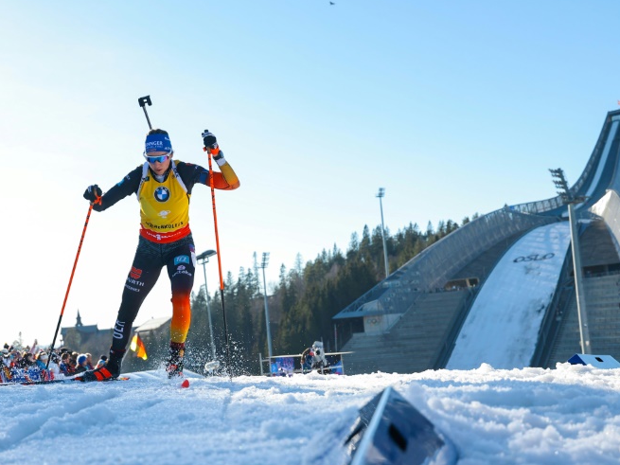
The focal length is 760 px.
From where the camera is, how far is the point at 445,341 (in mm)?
37380

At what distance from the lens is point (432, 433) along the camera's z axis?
2200 mm

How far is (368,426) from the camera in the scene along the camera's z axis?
2.05 metres

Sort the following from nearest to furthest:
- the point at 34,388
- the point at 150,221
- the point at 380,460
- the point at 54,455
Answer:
1. the point at 380,460
2. the point at 54,455
3. the point at 34,388
4. the point at 150,221

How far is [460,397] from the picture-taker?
2927 millimetres

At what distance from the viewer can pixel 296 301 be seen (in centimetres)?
6590

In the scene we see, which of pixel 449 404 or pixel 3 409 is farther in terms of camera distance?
pixel 3 409

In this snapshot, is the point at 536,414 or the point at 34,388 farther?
the point at 34,388

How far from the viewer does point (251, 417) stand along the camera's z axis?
123 inches

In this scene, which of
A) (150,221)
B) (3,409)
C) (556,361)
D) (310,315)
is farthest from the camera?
(310,315)

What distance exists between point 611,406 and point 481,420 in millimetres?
623

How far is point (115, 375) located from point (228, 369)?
1137 mm

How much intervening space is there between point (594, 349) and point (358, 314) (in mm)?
11997

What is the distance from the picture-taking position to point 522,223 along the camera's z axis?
52638 millimetres

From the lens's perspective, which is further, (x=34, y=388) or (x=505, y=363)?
(x=505, y=363)

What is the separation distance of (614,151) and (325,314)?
2857cm

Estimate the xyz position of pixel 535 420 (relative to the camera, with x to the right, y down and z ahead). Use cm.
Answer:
(78, 65, 263)

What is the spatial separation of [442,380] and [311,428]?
1.45 m

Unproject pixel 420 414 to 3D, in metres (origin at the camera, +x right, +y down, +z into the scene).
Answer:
(0.32, 0.53, 2.21)

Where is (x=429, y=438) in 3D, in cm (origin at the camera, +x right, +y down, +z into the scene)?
(34, 59, 217)

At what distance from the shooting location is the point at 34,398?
445 centimetres

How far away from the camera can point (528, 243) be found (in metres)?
48.1

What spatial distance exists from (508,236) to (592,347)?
18655 mm
